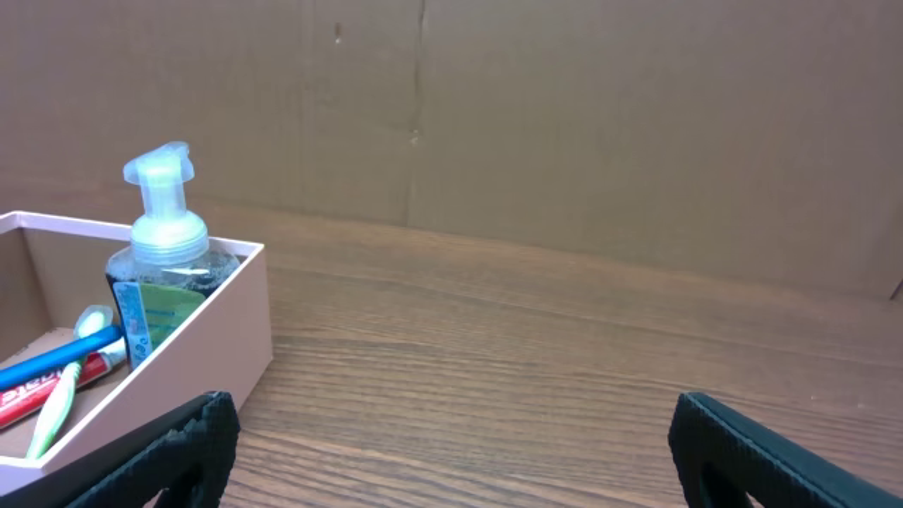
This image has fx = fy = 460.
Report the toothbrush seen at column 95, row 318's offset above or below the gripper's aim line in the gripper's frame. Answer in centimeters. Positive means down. 11.2
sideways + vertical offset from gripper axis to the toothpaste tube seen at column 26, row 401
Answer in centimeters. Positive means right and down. [-26.8, 13.4]
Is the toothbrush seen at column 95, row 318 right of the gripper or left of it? left
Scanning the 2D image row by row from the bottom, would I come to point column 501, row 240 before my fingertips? no
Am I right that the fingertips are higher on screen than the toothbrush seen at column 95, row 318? no
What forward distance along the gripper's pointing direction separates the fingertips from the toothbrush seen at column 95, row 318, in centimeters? 21.0
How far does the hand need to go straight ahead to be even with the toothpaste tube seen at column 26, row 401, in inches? 5.8
